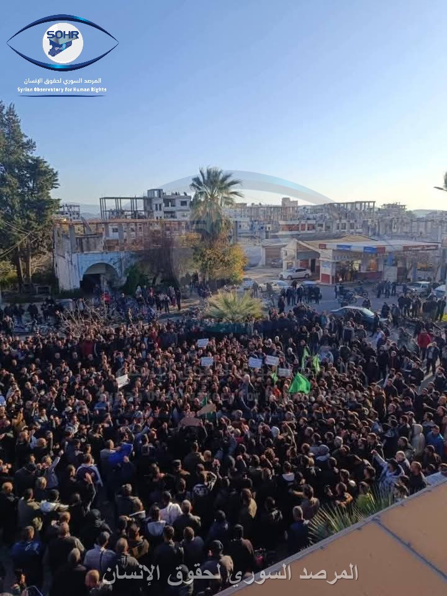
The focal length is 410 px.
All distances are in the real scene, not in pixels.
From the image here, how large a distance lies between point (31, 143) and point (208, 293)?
2274 centimetres

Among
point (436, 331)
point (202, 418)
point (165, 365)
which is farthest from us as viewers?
point (436, 331)

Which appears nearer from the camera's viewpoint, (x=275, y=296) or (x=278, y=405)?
(x=278, y=405)

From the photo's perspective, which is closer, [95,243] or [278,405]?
[278,405]

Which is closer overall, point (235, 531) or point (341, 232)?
point (235, 531)

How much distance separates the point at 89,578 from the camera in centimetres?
411

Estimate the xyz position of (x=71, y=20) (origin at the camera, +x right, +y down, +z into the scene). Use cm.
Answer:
(-619, -1130, 1686)

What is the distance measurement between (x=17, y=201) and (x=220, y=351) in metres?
28.1

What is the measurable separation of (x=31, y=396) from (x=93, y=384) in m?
1.33

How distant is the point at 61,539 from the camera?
4.64m

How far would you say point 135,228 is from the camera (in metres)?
34.3

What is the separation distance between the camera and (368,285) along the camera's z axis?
33.2 m

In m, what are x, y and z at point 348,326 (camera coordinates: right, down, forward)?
(4.68, 1.06, 15.47)

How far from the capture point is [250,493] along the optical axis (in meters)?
5.38

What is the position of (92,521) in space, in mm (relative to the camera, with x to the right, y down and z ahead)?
(-1614, 2757, 5109)

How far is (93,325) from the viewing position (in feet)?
55.4

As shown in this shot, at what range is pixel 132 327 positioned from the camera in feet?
50.3

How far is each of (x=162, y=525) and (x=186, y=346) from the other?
8898mm

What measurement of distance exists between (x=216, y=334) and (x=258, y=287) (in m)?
12.9

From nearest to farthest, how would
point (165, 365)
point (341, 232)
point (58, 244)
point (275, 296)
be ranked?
point (165, 365) → point (275, 296) → point (58, 244) → point (341, 232)

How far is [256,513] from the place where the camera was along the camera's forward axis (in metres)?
5.52

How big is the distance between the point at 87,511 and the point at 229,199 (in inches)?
1120

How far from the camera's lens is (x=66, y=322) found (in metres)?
17.5
